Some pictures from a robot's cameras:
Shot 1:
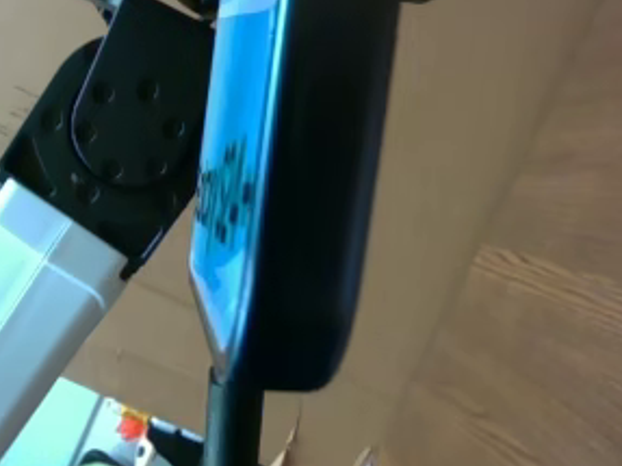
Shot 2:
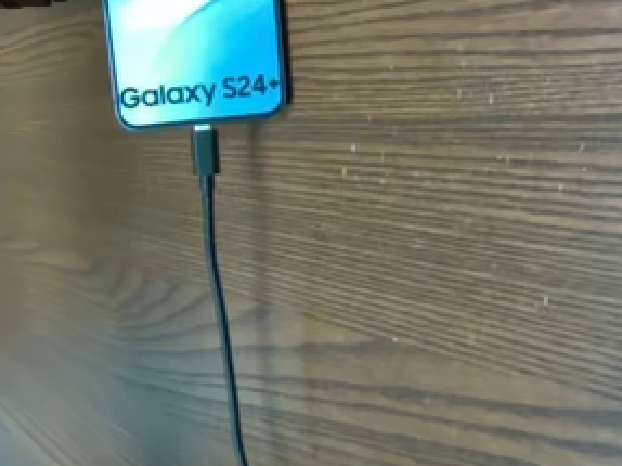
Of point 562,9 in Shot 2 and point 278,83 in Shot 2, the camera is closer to point 562,9 in Shot 2.
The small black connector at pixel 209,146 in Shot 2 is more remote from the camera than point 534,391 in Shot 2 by 87 mm.
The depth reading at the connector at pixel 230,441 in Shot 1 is 81 mm.
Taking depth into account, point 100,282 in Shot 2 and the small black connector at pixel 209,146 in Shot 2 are 187 mm apart.
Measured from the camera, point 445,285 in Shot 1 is 905 mm away.
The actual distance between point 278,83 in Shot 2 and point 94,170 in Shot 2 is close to 200 mm.
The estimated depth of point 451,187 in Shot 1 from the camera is 897 mm.
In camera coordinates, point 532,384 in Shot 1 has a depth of 671 mm.
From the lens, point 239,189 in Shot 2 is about 351 mm away.
